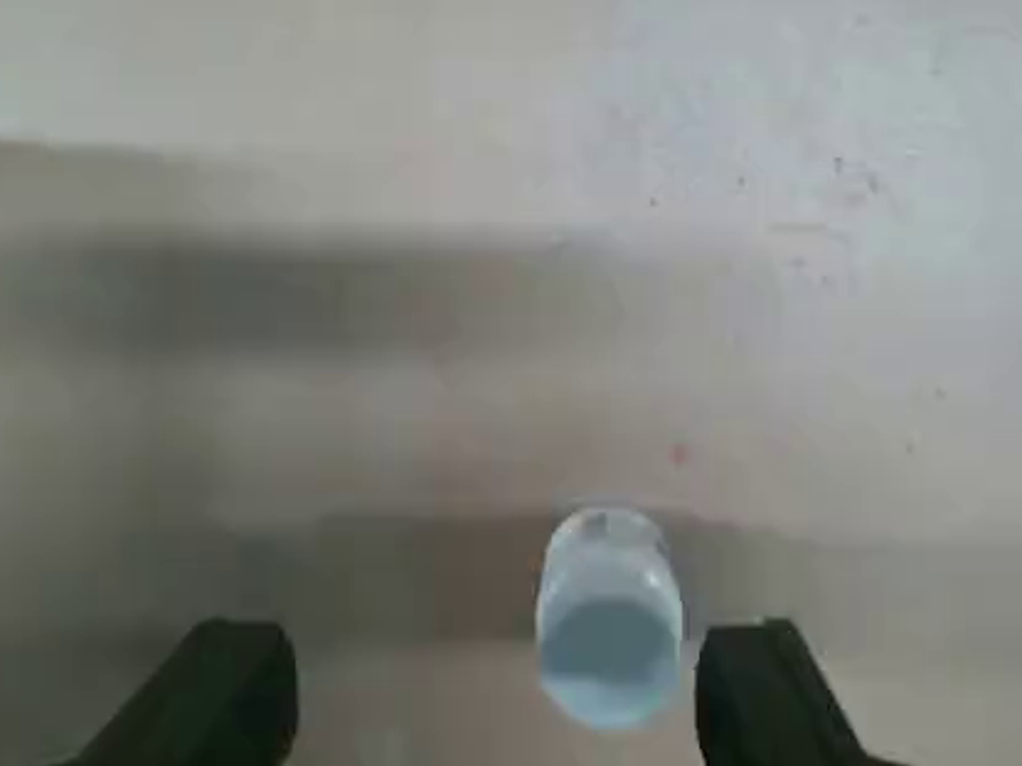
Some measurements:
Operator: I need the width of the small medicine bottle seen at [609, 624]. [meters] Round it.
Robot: 0.03 m wide.
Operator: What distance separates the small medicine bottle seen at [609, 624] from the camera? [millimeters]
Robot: About 187 mm from the camera.
